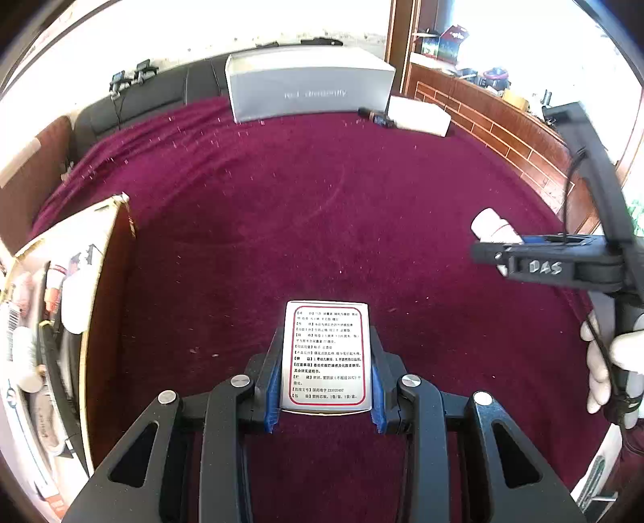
Figure out whether the dark red cloth or the small white carton is nearer the camera. small white carton
Tell me how wide the small white carton is. (Unit: cm) Just the number. 3.5
